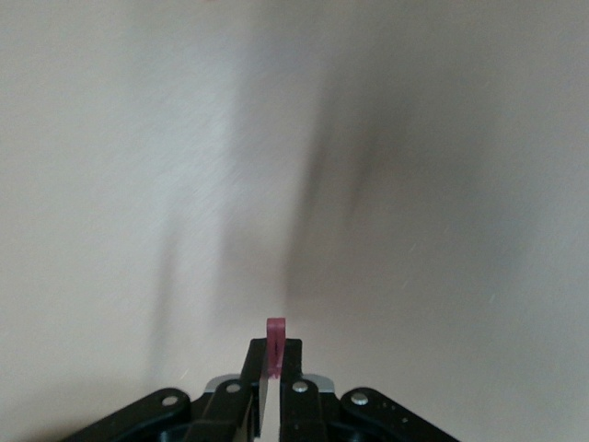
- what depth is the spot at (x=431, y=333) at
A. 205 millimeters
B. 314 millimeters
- A
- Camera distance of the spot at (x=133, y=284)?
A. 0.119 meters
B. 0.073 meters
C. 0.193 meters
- C
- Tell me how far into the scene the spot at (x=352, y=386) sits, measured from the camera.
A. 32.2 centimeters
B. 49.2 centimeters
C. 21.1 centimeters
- C
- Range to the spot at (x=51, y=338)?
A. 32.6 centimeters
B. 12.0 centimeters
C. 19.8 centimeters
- C
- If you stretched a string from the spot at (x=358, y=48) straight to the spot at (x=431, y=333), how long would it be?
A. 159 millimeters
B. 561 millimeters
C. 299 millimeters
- A
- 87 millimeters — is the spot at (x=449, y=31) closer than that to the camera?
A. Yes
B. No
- B
